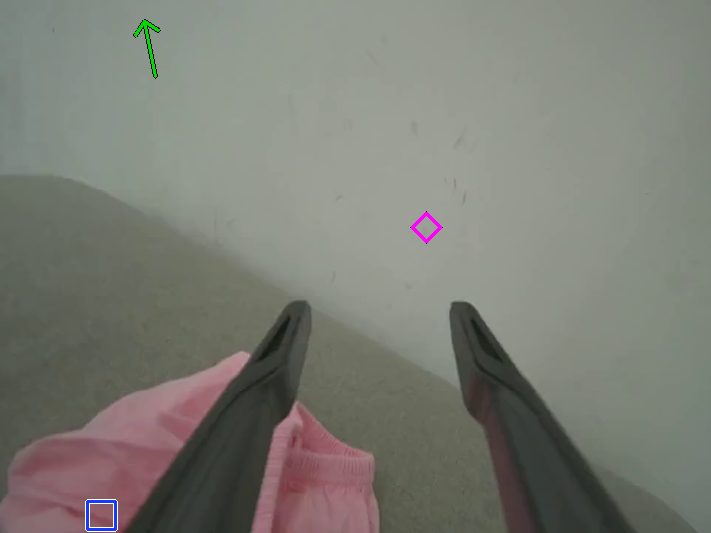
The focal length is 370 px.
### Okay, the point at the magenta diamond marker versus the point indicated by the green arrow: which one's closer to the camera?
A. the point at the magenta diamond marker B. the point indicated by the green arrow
A

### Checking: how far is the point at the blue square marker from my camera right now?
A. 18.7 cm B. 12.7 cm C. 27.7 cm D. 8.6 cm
A

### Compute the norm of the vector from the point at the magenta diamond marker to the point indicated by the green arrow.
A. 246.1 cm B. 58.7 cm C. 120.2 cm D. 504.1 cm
B

